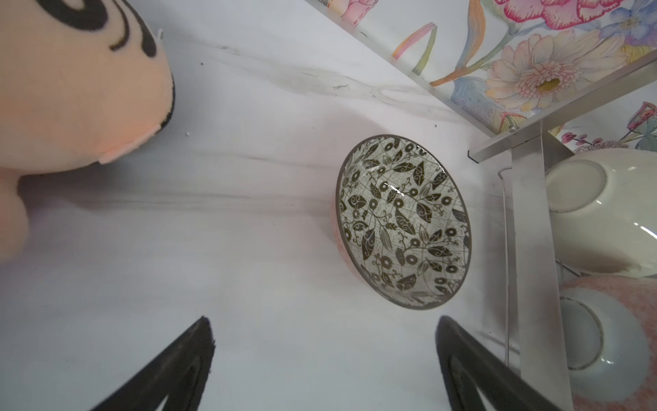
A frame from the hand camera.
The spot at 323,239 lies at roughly 19 cm from the camera.
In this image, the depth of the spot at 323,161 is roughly 22 cm.
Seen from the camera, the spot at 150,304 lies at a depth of 14 cm.
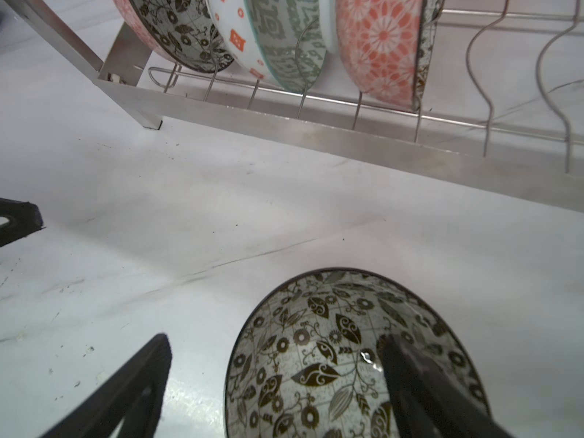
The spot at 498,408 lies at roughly 16 cm from the camera.
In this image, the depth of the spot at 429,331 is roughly 13 cm.
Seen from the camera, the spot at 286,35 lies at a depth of 13 cm.
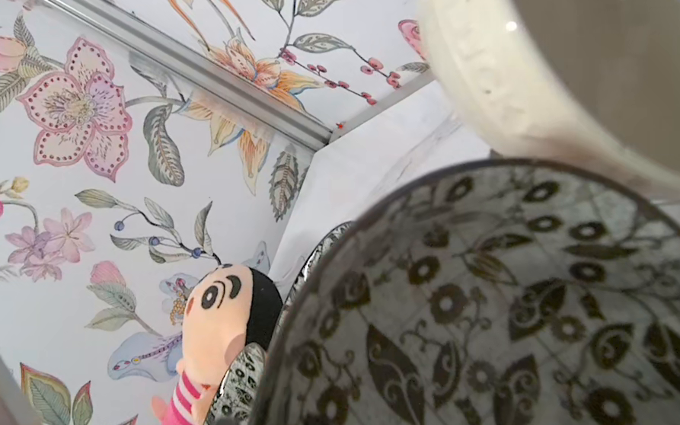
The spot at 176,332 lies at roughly 64 cm from the camera.
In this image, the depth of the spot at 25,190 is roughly 58 cm.
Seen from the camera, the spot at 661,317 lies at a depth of 14 cm.
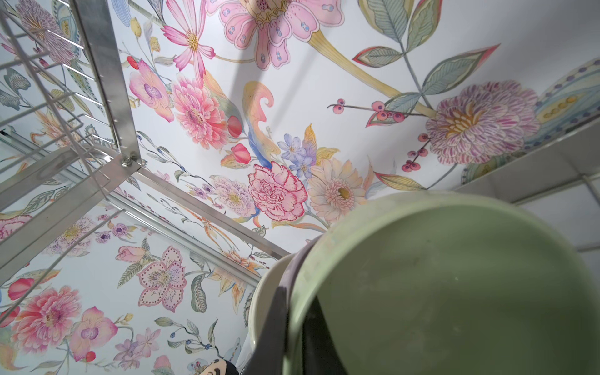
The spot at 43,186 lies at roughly 64 cm from the camera.
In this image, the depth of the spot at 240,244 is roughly 63 cm.
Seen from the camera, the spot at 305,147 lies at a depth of 32 cm.
